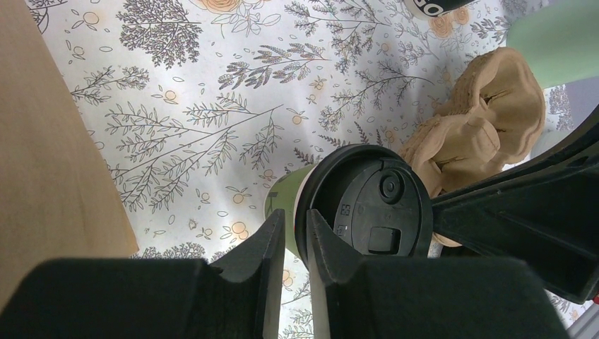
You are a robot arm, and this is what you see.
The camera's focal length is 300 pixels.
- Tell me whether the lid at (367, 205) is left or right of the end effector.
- Right.
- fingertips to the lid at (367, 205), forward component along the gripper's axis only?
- Approx. 0.6 cm.
